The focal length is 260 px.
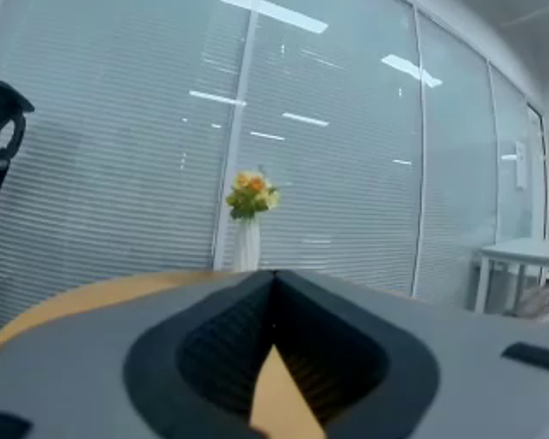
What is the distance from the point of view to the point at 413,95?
1230mm

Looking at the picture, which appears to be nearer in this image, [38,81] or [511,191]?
[38,81]

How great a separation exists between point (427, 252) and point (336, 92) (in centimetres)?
102.1

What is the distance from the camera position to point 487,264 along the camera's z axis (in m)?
1.586

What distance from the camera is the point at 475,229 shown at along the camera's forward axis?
1603 millimetres

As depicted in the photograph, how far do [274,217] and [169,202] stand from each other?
0.389m

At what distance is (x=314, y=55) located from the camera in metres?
0.968

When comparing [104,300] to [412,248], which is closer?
[104,300]

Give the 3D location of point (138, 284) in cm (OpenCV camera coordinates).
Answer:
(-33.9, 17.8, 63.2)

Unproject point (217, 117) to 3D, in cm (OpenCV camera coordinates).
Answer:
(-20.8, -36.0, 87.2)

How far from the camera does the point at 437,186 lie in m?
1.369

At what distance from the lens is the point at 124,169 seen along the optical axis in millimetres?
784

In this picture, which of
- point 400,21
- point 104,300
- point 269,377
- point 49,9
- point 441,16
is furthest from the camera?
point 441,16

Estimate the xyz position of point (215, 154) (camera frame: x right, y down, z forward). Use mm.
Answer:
(-210, -228, 891)

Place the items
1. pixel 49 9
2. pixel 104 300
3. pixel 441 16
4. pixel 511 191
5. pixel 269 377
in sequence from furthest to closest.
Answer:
pixel 511 191 → pixel 441 16 → pixel 49 9 → pixel 104 300 → pixel 269 377

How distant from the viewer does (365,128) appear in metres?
1.118

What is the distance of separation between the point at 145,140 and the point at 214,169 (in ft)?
0.855

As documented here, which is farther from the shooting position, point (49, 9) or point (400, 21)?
point (400, 21)

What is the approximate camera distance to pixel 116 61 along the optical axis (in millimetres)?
699

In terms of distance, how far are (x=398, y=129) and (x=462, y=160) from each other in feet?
2.143

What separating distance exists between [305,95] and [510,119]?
88.11 inches

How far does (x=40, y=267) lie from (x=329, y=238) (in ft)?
3.562

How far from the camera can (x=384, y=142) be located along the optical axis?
1172 mm
